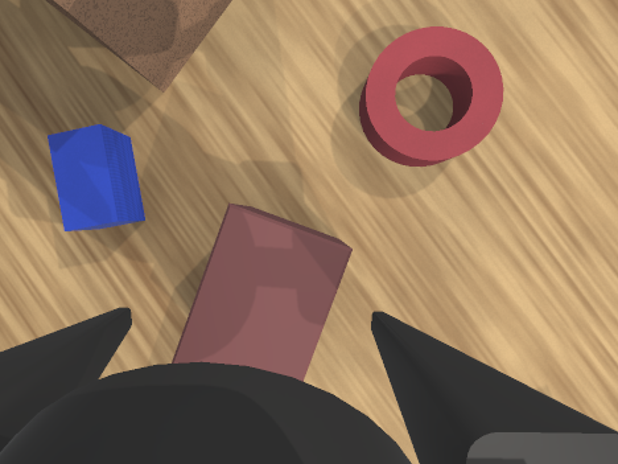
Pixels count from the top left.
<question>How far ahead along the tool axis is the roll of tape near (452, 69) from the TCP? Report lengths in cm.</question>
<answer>About 5.3 cm along the axis.</answer>
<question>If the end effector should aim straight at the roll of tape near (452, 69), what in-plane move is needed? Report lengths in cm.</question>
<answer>The offset is 8.6 cm to the right and 9.1 cm up.</answer>
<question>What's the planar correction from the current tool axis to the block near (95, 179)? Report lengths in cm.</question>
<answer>Slide 7.2 cm to the left and 4.4 cm up.</answer>
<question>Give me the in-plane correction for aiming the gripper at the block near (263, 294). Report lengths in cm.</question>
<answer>Move the gripper 0.4 cm to the right and 0.9 cm up.</answer>
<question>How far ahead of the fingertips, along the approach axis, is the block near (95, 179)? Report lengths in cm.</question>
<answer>4.1 cm more.</answer>
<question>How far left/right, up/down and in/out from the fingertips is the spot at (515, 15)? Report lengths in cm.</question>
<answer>About 12.1 cm to the right, 11.8 cm up and 7.0 cm forward.</answer>
